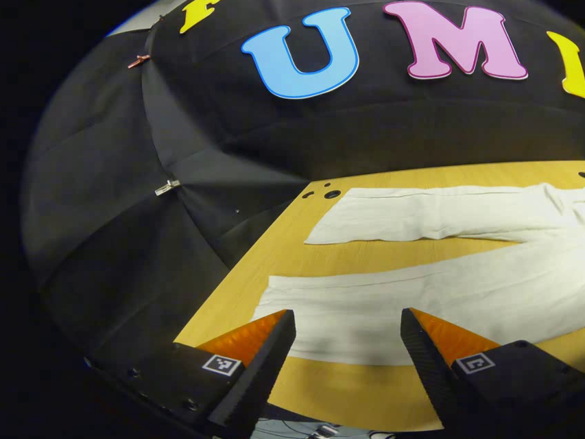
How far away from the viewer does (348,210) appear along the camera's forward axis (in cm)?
53.3

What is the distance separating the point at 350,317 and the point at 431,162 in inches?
21.43

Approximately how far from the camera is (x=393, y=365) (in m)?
0.18

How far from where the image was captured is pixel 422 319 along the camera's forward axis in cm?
10.8

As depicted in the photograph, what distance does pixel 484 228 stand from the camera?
0.26 metres

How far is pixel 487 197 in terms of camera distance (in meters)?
0.33

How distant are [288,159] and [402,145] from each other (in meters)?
0.37

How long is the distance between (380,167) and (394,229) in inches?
12.35

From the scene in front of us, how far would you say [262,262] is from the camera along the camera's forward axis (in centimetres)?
48.7

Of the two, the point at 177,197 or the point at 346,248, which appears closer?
the point at 346,248

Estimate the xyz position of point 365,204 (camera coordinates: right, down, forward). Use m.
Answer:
(0.180, -0.044, 0.522)

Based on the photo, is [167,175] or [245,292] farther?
[167,175]

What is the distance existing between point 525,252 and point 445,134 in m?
0.42

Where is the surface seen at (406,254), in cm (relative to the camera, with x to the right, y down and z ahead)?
(19.1, 7.1, 33.2)

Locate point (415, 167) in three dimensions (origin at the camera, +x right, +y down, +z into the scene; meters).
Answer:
(0.367, -0.183, 0.574)

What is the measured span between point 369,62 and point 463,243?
50.4cm

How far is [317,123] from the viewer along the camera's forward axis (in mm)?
574

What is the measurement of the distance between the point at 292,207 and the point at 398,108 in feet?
1.48

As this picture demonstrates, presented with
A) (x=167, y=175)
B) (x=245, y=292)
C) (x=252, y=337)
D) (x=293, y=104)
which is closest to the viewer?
(x=252, y=337)

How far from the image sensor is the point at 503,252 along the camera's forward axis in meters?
0.21

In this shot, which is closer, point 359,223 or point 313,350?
point 313,350

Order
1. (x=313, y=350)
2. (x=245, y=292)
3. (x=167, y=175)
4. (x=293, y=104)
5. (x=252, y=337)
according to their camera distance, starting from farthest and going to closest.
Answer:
(x=167, y=175) → (x=293, y=104) → (x=245, y=292) → (x=313, y=350) → (x=252, y=337)

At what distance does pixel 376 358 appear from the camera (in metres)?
0.19
